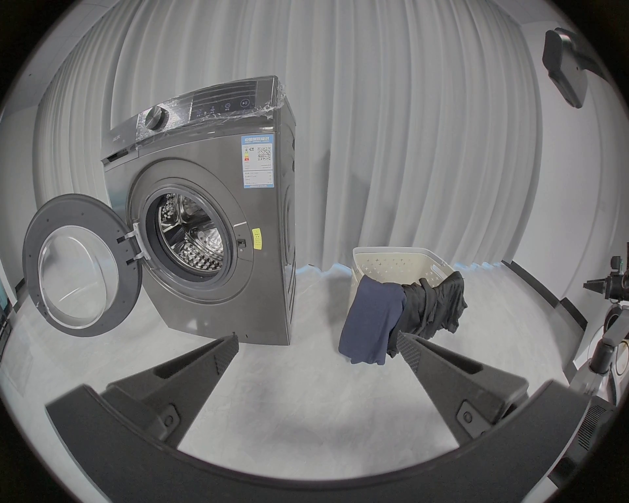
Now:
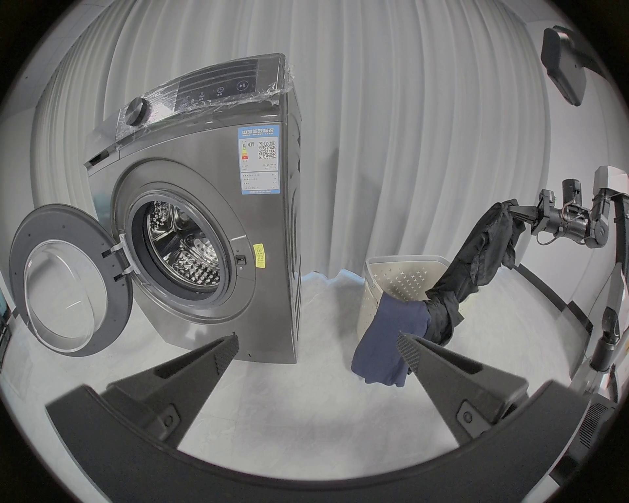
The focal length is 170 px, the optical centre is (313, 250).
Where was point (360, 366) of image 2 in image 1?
[345, 346]
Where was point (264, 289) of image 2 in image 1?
[260, 269]
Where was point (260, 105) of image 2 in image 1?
[258, 119]
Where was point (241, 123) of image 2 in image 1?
[244, 132]
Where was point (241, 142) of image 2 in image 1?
[244, 147]
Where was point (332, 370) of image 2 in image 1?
[322, 352]
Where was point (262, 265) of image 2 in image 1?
[259, 247]
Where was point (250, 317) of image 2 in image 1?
[248, 296]
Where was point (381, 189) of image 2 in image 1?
[369, 187]
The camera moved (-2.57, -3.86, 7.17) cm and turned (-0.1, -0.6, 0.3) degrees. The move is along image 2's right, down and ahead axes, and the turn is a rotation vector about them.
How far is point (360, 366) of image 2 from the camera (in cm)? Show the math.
Same point in image 1: (345, 346)
Lens distortion: too large to triangulate
Depth by eye ≈ 46.6 cm
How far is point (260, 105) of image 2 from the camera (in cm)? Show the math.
Same point in image 1: (258, 119)
Lens distortion: too large to triangulate
Depth by eye ≈ 20.0 cm
